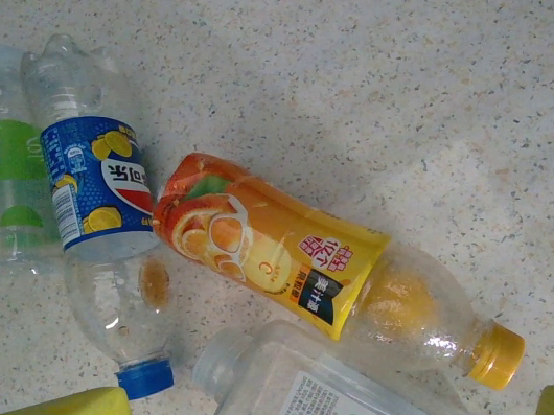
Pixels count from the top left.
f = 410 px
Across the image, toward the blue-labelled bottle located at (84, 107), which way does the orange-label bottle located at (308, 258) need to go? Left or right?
Left.
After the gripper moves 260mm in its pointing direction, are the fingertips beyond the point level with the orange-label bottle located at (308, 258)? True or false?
True.
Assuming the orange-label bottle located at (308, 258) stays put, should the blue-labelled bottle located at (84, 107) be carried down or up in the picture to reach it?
Down.
